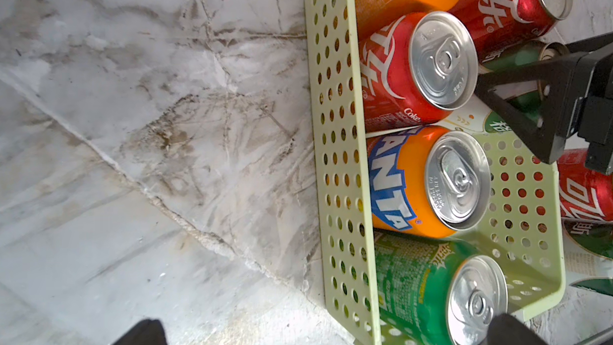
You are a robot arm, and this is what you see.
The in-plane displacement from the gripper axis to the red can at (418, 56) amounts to 5.3 cm to the right and 4.4 cm up.
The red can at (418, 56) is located 14.5 cm from the end effector's fingertips.
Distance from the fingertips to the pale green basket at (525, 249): 29.8 cm.
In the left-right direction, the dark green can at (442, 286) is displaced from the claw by 6.6 cm to the right.
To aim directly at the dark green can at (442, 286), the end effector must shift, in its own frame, down.
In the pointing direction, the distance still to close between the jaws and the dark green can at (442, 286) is 7.2 cm.
